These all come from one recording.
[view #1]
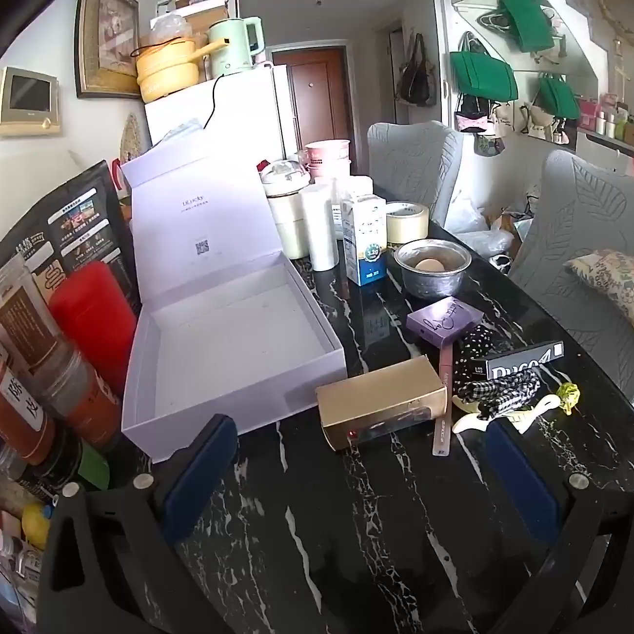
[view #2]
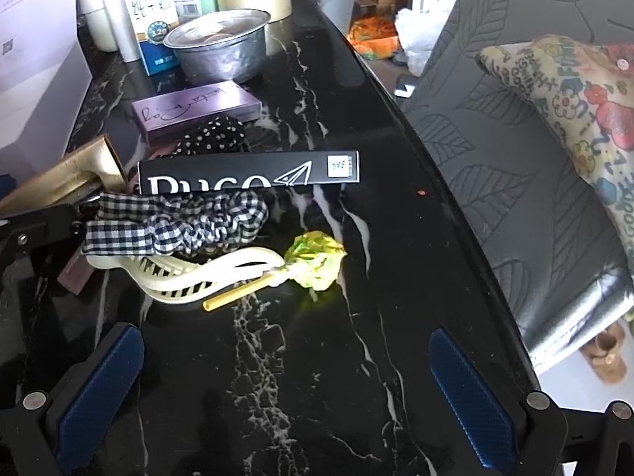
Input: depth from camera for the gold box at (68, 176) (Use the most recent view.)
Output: 18 cm.
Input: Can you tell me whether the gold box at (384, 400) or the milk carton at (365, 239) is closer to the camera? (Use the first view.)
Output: The gold box.
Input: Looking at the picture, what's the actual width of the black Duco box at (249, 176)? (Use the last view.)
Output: 2 cm.
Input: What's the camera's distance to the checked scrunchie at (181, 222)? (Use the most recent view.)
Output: 16 cm.
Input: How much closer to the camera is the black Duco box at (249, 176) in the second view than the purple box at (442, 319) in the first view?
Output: 13 cm.
